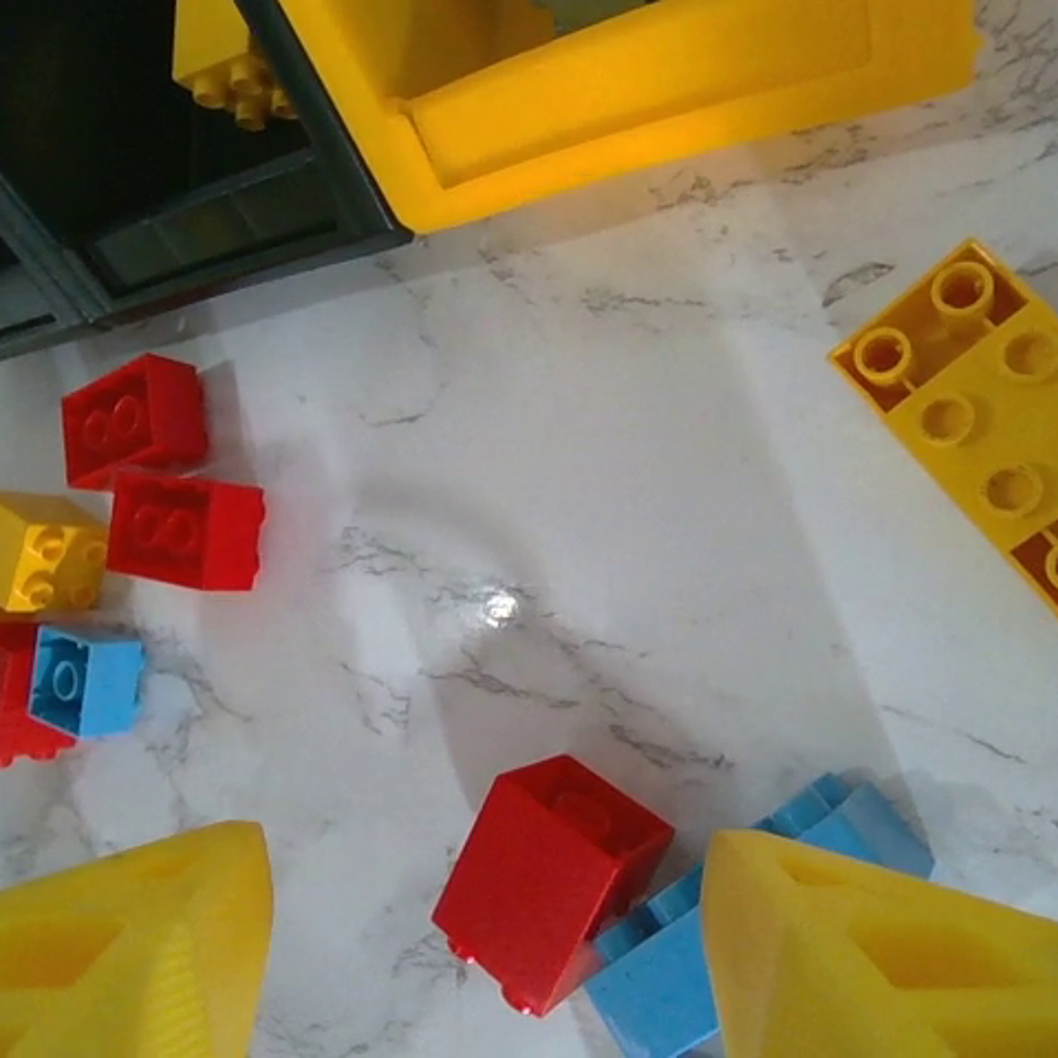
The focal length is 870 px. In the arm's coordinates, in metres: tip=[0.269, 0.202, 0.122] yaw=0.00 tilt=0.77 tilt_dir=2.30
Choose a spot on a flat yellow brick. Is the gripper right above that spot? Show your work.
Flat yellow brick: at (1023, 430)
Spot straight below the gripper: (771, 756)
Error right in the picture ≈ 0.050 m
Error up in the picture ≈ 0.060 m
Picture right, in the arm's axes = (cos(yaw), sin(yaw)) = (cos(0.00), sin(0.00)) = (1.000, 0.000)
Picture up, in the arm's axes = (-sin(yaw), cos(yaw)) = (0.000, 1.000)
Move = error right × picture right + error up × picture up = 0.050 × (1.000, 0.000) + 0.060 × (0.000, 1.000) = (0.050, 0.060) m
Target = tip + move = (0.269, 0.202) + (0.050, 0.060) = (0.319, 0.262) m
Length of the move = √(0.050² + 0.060²) = 0.078 m
Lined up (within 0.02 m)? 0.078 ≥ 0.02, so no
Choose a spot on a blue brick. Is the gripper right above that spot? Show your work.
Blue brick: at (682, 981)
Spot straight below the gripper: (771, 756)
Error right in the picture ≈ -0.009 m
Error up in the picture ≈ -0.038 m
Picture right, in the arm's axes = (cos(yaw), sin(yaw)) = (cos(0.00), sin(0.00)) = (1.000, 0.000)
Picture up, in the arm's axes = (-sin(yaw), cos(yaw)) = (0.000, 1.000)
Move = error right × picture right + error up × picture up = -0.009 × (1.000, 0.000) + (-0.038) × (0.000, 1.000) = (-0.009, -0.038) m
Target = tip + move = (0.269, 0.202) + (-0.009, -0.038) = (0.260, 0.164) m
Length of the move = √((-0.009)² + (-0.038)²) = 0.039 m
Lined up (within 0.02 m)? 0.039 ≥ 0.02, so no
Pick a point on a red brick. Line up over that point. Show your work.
Red brick: at (549, 878)
Spot straight below the gripper: (771, 756)
Error right in the picture ≈ -0.036 m
Error up in the picture ≈ -0.023 m
Picture right, in the arm's axes = (cos(yaw), sin(yaw)) = (cos(0.00), sin(0.00)) = (1.000, 0.000)
Picture up, in the arm's axes = (-sin(yaw), cos(yaw)) = (0.000, 1.000)
Move = error right × picture right + error up × picture up = -0.036 × (1.000, 0.000) + (-0.023) × (0.000, 1.000) = (-0.036, -0.023) m
Target = tip + move = (0.269, 0.202) + (-0.036, -0.023) = (0.233, 0.179) m
Length of the move = √((-0.036)² + (-0.023)²) = 0.043 m
Lined up to begin with (within 0.02 m)? 0.043 ≥ 0.02, so no
